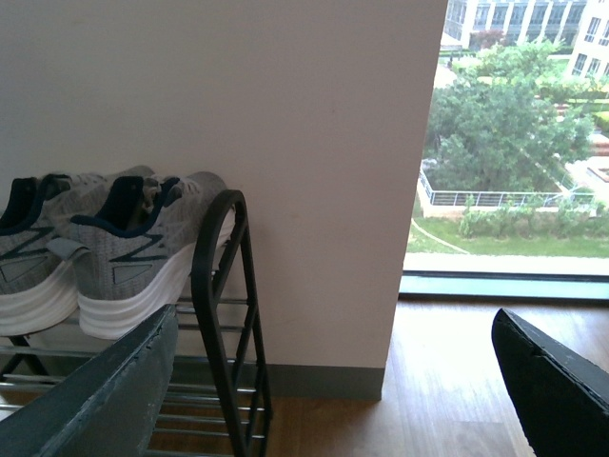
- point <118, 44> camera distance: 47 cm
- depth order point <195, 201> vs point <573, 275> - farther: point <573, 275>
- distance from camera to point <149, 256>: 34 cm
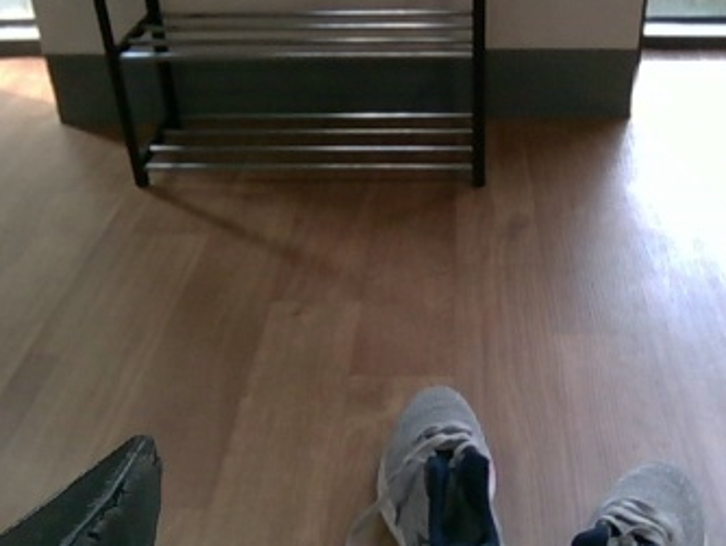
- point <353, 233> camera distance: 114 cm
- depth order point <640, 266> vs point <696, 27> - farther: point <696, 27>
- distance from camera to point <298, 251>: 111 cm
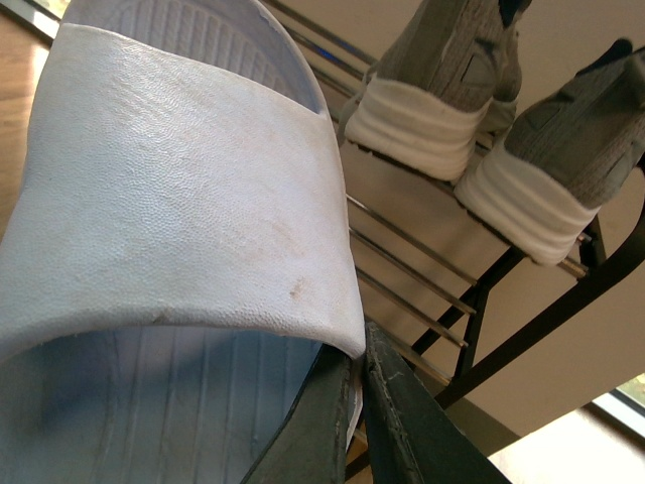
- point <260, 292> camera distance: 7 cm
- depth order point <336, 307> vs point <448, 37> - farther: point <448, 37>
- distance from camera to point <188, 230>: 7 cm
